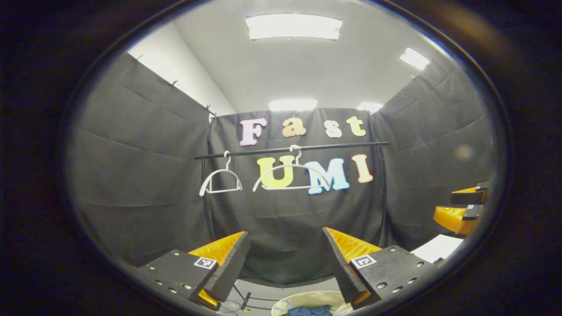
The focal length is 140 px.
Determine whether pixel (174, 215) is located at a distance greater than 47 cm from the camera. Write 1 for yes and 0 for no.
1
